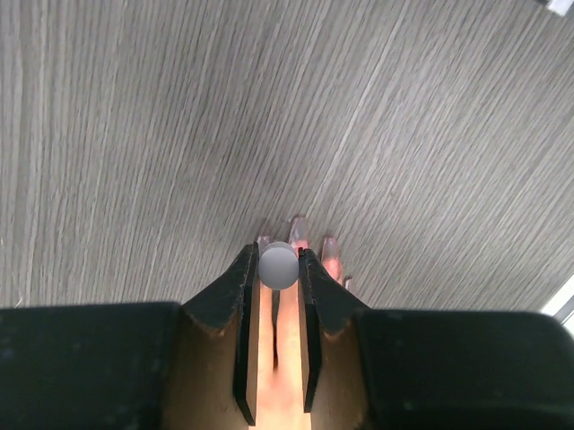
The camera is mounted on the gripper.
How far from the camera would you say the surface at <465, 24> is?
Options: 145 mm | 580 mm | 290 mm
145 mm
More than 10 mm between the camera and the surface at <73, 346>?
Options: Yes | No
Yes
The surface at <510, 178> is how far from the camera?
Options: 324 mm | 173 mm | 607 mm | 93 mm
173 mm
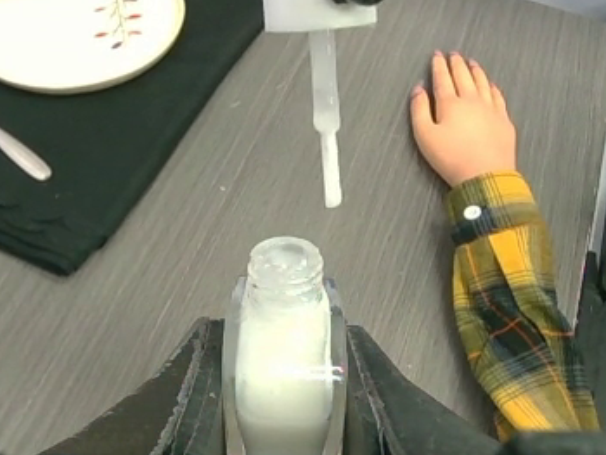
How far from the camera would you say the surface at <502, 146> is?
Options: 4158 mm | 2130 mm | 1091 mm | 559 mm
559 mm
More than 410 mm between the camera and the surface at <399, 127>?
Options: Yes | No
Yes
The surface at <594, 57> is how far from the camera?
Options: 682 mm | 407 mm
682 mm
